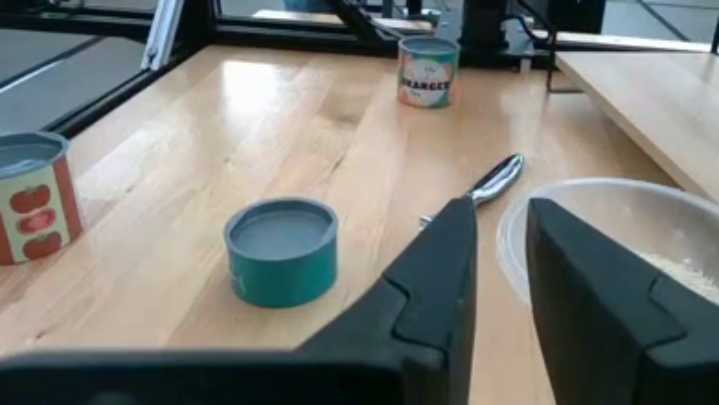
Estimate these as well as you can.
Is the small orange-lettered can at (4, 172) located on the left relative to the gripper in this image? (yes/no)
Answer: yes
Find the distance between the small orange-lettered can at (4, 172) and the camera. In meters, please. Round it. Leave out the unit.
Answer: 0.34
